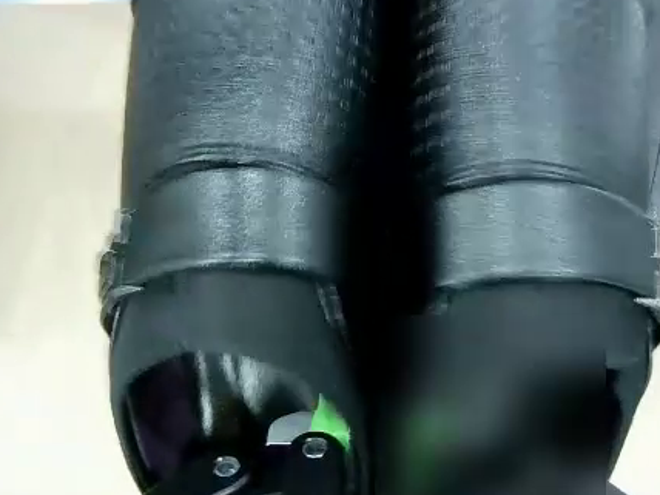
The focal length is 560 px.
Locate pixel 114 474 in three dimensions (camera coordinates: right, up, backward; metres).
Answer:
(-0.133, -0.139, -0.306)

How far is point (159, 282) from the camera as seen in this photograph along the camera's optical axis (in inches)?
4.49

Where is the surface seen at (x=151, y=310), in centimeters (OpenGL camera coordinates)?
(-3.8, -1.3, -11.4)

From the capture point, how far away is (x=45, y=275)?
304 millimetres

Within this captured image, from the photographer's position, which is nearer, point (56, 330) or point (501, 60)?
point (501, 60)

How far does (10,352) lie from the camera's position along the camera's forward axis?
308 mm

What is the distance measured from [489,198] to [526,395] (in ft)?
0.131

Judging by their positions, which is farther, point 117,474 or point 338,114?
point 117,474

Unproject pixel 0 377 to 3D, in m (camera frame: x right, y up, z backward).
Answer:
(-0.212, -0.084, -0.309)

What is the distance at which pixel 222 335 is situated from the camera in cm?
10.8

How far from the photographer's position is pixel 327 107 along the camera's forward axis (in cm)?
12.2

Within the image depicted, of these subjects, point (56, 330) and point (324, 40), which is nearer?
point (324, 40)

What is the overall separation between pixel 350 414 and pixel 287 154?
56mm

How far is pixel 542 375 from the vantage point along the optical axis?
9.5cm

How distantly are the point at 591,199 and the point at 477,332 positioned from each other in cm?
3.6

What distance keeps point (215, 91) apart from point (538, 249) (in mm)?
77

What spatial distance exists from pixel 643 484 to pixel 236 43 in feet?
1.101

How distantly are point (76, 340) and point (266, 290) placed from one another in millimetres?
242

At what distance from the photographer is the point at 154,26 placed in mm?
125

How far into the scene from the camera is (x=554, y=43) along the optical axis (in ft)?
0.359

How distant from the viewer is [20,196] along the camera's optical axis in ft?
0.997
